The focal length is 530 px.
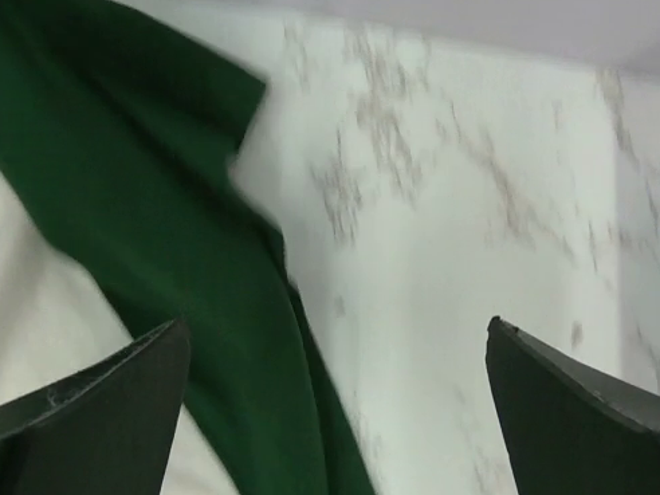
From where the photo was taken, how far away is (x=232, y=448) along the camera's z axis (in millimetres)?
258

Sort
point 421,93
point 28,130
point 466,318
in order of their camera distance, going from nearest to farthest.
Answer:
point 28,130 < point 466,318 < point 421,93

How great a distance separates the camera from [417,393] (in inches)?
11.06

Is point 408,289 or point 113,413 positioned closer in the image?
point 113,413

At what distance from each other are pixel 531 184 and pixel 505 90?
6.2cm

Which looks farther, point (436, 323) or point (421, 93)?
point (421, 93)

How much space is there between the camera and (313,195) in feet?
0.97

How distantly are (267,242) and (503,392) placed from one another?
0.17 m

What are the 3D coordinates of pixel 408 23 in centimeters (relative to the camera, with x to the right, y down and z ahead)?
(4.7, -13.4, 31.5)

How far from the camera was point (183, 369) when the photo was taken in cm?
14.3

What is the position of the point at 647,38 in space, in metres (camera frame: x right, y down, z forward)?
(0.189, -0.125, 0.308)

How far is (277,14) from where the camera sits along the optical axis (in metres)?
0.31

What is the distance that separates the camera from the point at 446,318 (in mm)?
292

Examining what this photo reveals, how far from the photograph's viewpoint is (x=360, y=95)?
0.31m

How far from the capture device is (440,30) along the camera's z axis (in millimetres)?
318

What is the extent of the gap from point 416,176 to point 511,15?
0.348 ft

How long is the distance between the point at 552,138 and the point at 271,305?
0.670 feet

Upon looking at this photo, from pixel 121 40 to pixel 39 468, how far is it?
25.9cm

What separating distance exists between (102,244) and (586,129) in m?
0.30

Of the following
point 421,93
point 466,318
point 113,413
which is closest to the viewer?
point 113,413

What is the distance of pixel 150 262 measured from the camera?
0.861 ft

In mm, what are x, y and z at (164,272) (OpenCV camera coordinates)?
(-82, 13, 263)

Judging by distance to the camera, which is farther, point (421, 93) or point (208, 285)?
point (421, 93)
